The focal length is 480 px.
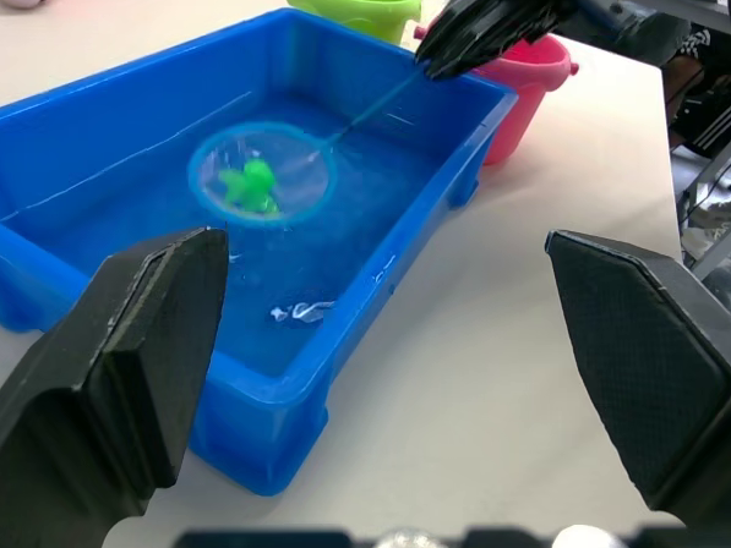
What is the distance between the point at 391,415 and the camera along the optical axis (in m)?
0.214

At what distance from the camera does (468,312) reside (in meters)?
0.267

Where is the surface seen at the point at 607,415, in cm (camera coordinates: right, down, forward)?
(4.0, 2.3, 7.9)

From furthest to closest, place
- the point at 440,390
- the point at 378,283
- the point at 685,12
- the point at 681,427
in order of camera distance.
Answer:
the point at 685,12
the point at 440,390
the point at 378,283
the point at 681,427

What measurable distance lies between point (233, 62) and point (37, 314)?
0.655 ft

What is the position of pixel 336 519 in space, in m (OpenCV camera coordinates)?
(-0.011, 0.092, 0.180)

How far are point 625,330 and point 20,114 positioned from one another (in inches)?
9.54

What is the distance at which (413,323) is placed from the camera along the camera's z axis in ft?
0.829

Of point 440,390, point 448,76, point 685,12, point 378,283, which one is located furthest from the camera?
point 685,12

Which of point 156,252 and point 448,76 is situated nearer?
point 156,252

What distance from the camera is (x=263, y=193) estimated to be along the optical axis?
26.0 centimetres

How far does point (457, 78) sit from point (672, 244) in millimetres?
216

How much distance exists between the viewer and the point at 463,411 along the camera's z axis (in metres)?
0.222

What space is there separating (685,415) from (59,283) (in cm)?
16.8

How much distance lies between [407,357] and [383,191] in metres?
0.125

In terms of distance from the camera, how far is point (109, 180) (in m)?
0.260

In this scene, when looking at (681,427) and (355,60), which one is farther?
(355,60)

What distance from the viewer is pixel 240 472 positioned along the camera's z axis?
17.9cm

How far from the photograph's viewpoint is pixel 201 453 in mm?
184

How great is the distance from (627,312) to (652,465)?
0.072ft

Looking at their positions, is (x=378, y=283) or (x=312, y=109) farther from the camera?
(x=312, y=109)

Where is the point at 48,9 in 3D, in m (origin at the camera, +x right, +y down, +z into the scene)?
(-0.304, -0.254, 0.449)

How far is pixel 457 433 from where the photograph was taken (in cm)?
21.4
